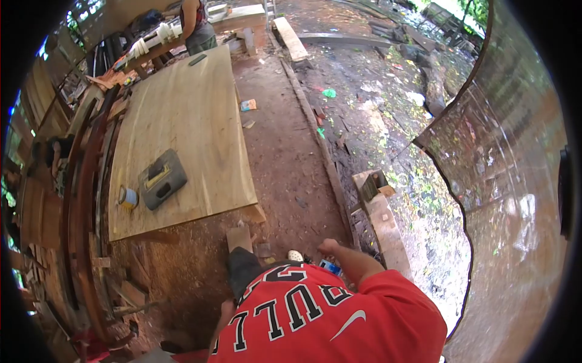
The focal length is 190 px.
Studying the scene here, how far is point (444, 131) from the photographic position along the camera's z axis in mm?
1824

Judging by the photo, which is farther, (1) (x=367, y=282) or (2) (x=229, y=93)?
(2) (x=229, y=93)

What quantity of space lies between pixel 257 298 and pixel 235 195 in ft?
1.80

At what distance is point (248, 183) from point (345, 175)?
48.44 inches

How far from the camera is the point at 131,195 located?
72.5 centimetres

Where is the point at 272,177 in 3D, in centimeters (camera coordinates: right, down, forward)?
(-12.7, -12.2, 161.0)

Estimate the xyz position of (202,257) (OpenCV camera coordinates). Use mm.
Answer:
(-718, 561, 1400)

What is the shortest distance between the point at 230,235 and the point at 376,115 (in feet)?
6.65

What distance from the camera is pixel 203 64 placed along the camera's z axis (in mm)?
1084

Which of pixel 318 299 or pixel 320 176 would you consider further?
pixel 320 176

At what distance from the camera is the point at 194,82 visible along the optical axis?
1.01m

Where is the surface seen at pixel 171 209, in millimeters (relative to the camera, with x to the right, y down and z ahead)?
(-561, 90, 776)

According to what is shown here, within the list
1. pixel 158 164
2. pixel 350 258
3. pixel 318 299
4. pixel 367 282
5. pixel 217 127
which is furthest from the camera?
pixel 217 127

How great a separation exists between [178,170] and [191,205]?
0.18m

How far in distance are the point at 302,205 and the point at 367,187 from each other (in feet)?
1.84

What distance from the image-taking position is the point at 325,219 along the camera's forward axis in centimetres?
151.2

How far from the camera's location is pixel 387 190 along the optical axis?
3.421 feet

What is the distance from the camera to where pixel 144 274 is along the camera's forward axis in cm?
124.9

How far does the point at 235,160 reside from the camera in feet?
2.79

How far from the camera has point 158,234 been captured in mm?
1367

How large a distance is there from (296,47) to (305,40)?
72.0cm

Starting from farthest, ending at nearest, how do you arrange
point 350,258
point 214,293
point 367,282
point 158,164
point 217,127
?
point 214,293 > point 217,127 > point 158,164 > point 350,258 > point 367,282

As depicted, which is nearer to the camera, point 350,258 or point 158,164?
point 350,258
